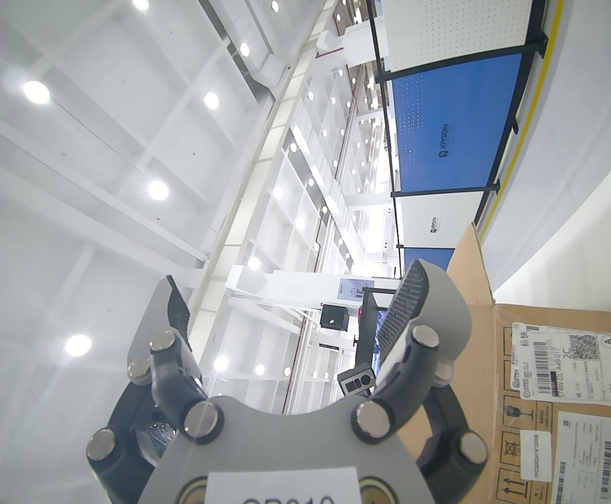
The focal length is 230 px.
- distance camera the surface at (152, 332)
Report lengths in inches.
- 3.3 inches
- What's the depth of the surface at (189, 383) in this frame? Report lengths in inches.
- 2.6 inches
- Which object has the greater depth, the surface at (279, 481) or the surface at (468, 87)?
- the surface at (468, 87)
